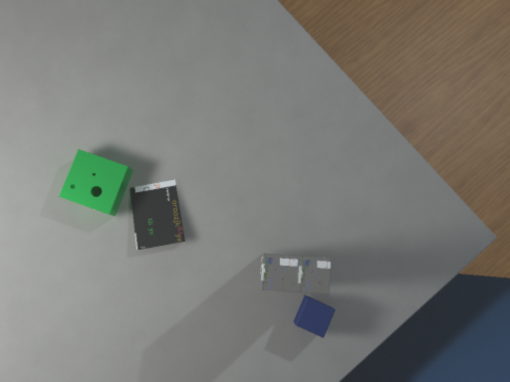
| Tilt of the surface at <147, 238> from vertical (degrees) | 81 |
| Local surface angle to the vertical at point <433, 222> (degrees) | 90 |
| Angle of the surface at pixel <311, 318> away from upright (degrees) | 90 |
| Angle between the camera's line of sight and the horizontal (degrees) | 82 |
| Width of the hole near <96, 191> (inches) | 0.7 |
